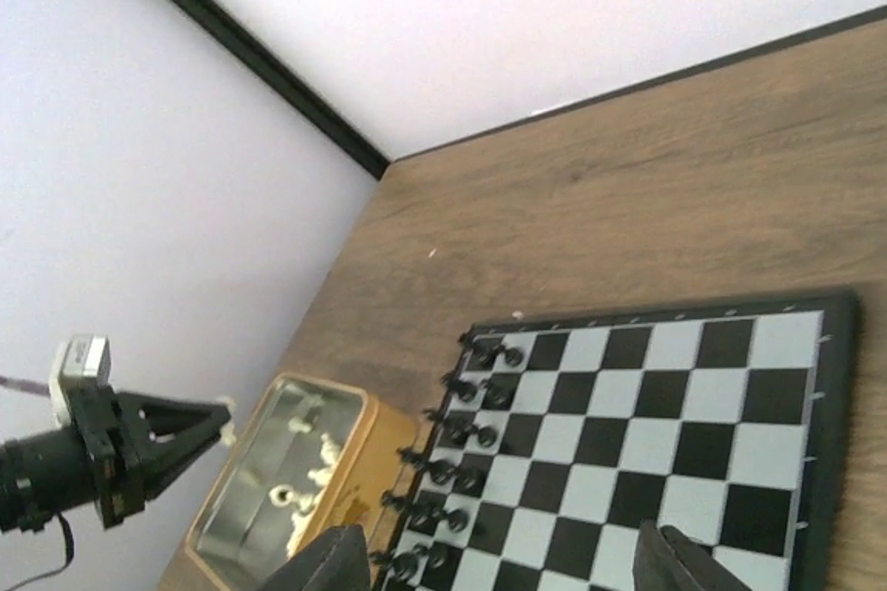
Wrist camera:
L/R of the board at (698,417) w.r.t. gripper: Right
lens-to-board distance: 32.4 cm
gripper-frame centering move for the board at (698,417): 10.8 cm to the right, 10.2 cm down
